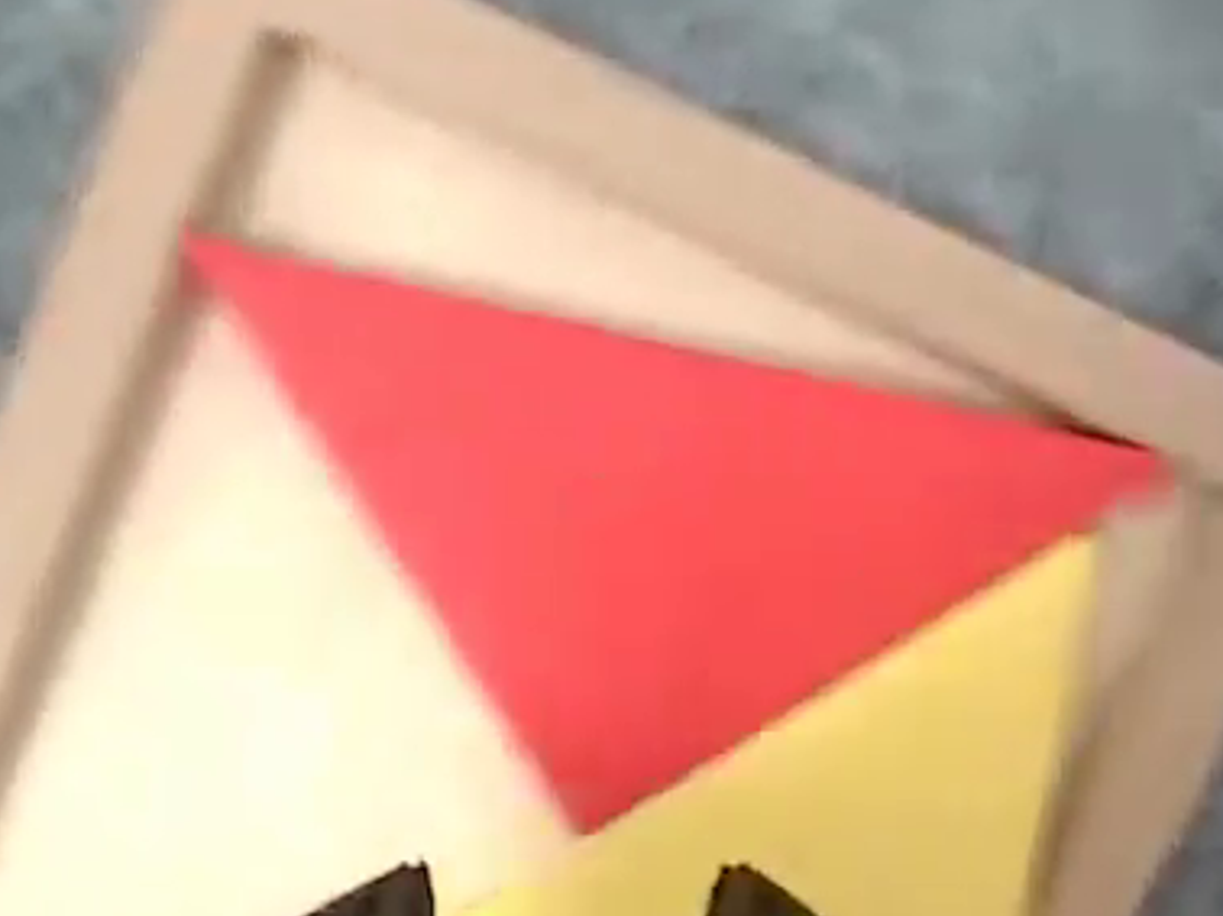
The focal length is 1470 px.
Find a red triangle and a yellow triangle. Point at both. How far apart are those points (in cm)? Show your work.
Red triangle: pixel (664, 555), depth: about 14.6 cm
Yellow triangle: pixel (891, 797), depth: about 14.9 cm
Gap across the image: about 3.4 cm
Depth gap = 14.9 - 14.6 = 0.3 cm
Distance = sqrt(gap across the image^2 + depth gap^2) = sqrt(3.4^2 + 0.3^2) = 3.4 cm
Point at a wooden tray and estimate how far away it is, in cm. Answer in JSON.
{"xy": [43, 500], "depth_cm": 14.2}
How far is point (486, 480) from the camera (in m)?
0.145
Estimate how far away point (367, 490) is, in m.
0.146
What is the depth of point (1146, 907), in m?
0.157
